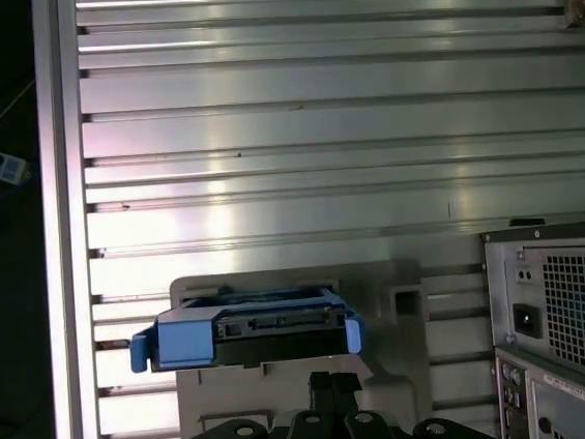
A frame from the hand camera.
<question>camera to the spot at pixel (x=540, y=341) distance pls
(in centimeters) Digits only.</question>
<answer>30.8</answer>
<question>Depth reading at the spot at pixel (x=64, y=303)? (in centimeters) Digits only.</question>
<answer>35.7</answer>
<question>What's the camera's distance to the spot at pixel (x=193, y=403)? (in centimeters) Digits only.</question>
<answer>34.2</answer>
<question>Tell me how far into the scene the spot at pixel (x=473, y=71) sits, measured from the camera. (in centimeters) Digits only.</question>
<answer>38.2</answer>
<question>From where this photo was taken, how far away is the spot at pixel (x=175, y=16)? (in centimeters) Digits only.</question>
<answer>38.0</answer>
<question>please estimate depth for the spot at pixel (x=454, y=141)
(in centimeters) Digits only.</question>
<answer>37.6</answer>
